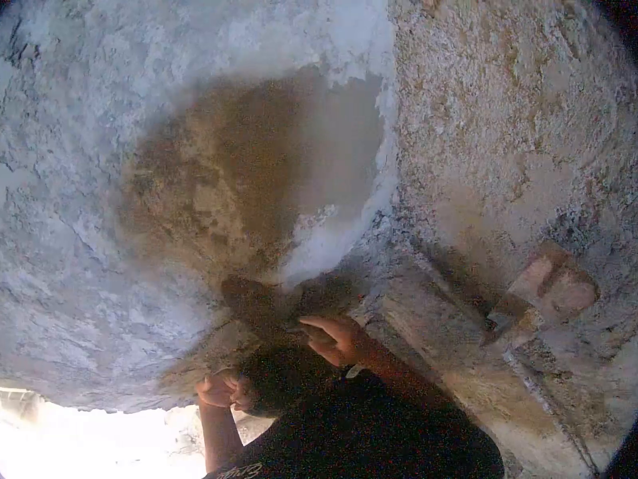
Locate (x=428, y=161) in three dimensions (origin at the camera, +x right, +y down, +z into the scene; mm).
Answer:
(184, -129, 366)

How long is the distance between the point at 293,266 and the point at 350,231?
156mm

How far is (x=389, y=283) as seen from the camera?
3.148 ft

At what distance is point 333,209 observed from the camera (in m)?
0.405

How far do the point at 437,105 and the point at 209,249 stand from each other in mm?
358

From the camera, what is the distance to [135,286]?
21.6cm

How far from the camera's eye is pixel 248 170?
9.69 inches

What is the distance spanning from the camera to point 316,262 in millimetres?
505

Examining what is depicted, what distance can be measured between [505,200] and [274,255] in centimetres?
36.6

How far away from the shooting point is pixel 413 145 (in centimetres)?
36.5

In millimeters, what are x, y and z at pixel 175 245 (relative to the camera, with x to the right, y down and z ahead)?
(-154, 5, 232)

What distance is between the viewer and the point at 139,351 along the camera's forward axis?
0.267 m

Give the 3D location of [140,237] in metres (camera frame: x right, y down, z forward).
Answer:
(-0.175, -0.003, 0.195)

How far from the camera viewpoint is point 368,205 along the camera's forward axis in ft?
1.594

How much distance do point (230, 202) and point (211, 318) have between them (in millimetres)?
210

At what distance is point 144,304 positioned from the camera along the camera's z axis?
23.7 centimetres
